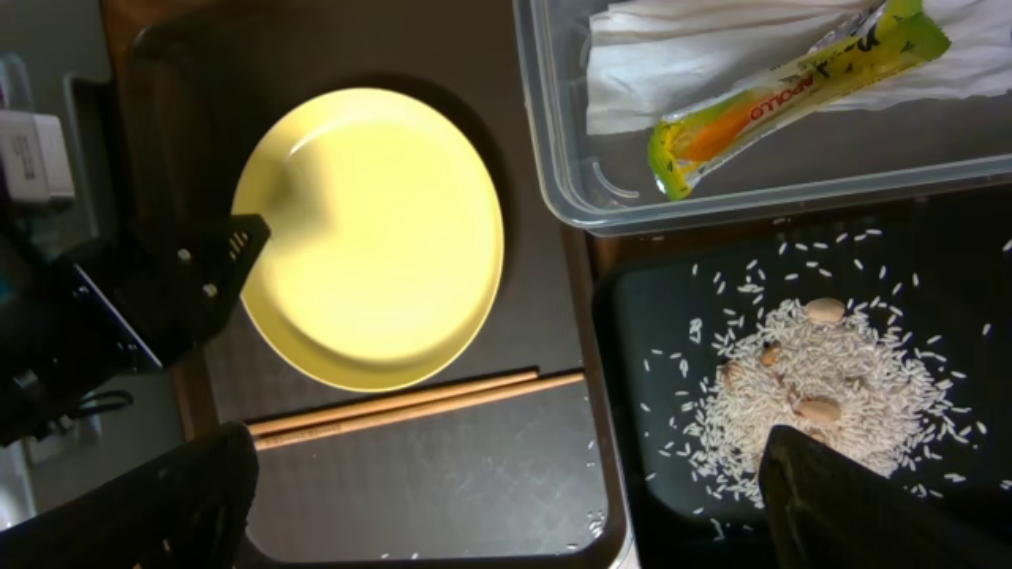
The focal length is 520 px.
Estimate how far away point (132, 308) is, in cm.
22.8
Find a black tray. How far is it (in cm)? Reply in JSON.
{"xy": [943, 239], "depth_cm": 25.5}
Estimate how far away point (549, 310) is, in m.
0.31
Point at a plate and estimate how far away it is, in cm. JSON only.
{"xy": [367, 187], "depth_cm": 32.6}
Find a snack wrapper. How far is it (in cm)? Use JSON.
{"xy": [894, 40], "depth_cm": 22.7}
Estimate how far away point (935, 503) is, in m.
0.26
